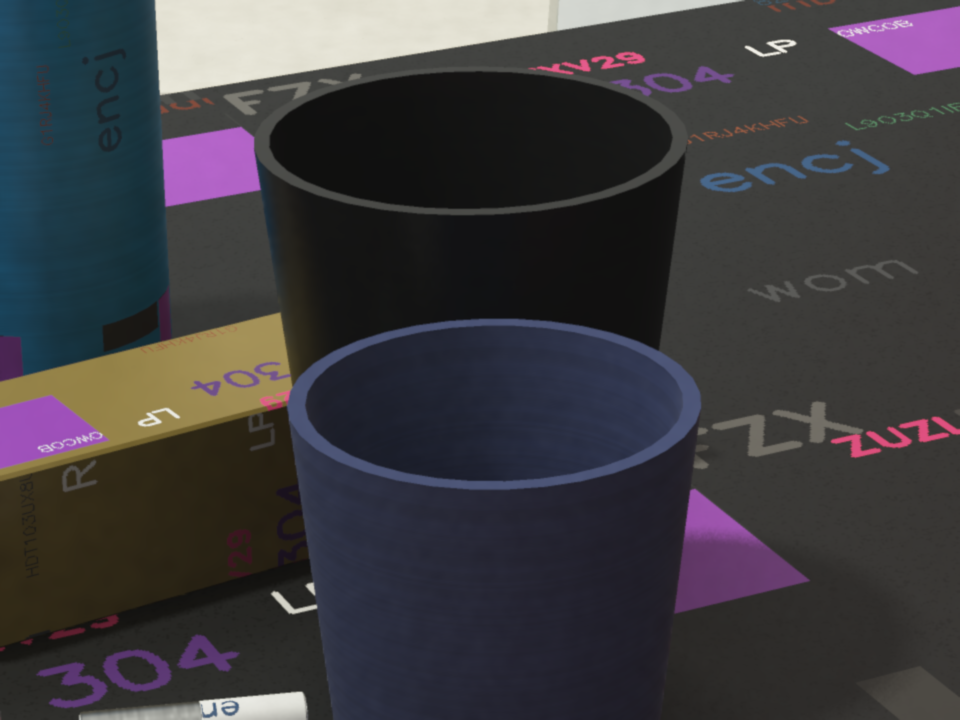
What's the range from the camera to the point at column 554, row 8?
A: 438.5 centimeters
B: 266.4 centimeters
B
What's the range from the camera to the point at column 463, row 510?
A: 26.2 centimeters
B: 232.5 centimeters
C: 54.2 centimeters
D: 112.3 centimeters
C
What's the range from the camera to the point at column 213, row 517?
A: 103.9 centimeters
B: 149.1 centimeters
C: 72.5 centimeters
D: 213.8 centimeters
C
What's the range from the camera to the point at column 250, row 169?
A: 212.5 centimeters
B: 96.7 centimeters
C: 44.0 centimeters
D: 20.0 centimeters
B
What's the range from the camera to the point at column 164, row 344?
A: 39.2 centimeters
B: 279.4 centimeters
C: 75.4 centimeters
D: 145.2 centimeters
C
What's the range from the camera to the point at column 291, row 398?
A: 57.3 centimeters
B: 86.9 centimeters
A
how far apart the point at column 463, row 510 and the point at column 213, row 517
A: 36.8 centimeters
B: 9.9 centimeters
C: 19.1 centimeters
C
